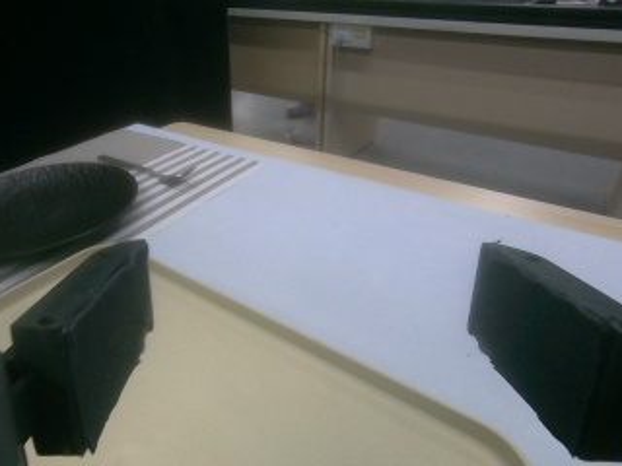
When the point at 440,447 and the point at 413,98 are compared by distance to the camera, the closer is the point at 440,447.
When the point at 150,144 and the point at 294,51 are compared by distance to the camera, the closer is the point at 150,144.
When the point at 220,98 and the point at 403,53 are compared by distance to the camera, the closer is the point at 220,98.
From the lens, the point at 311,362 is about 29.3 centimeters away.
The actual distance between the point at 294,51 and the point at 150,144 is close to 130.1 centimeters.
The actual distance between the point at 220,98 and the point at 311,362 is close to 80.6 centimeters.
